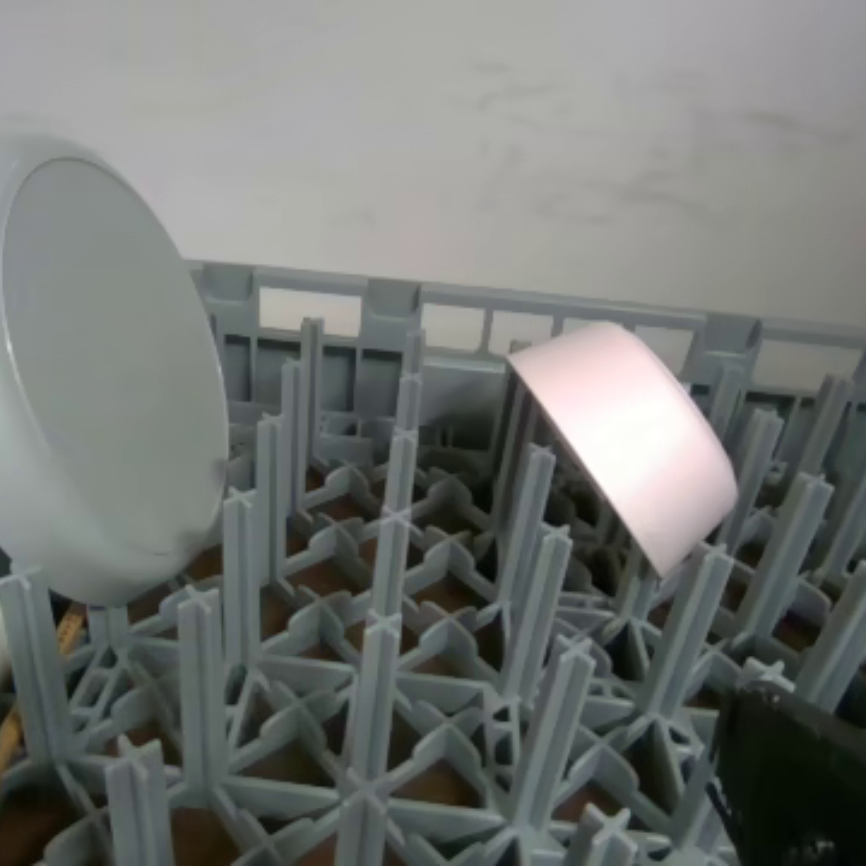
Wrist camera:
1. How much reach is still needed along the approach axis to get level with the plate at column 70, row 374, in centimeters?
It's 16.9 cm.
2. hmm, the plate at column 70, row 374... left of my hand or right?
The plate at column 70, row 374? left.
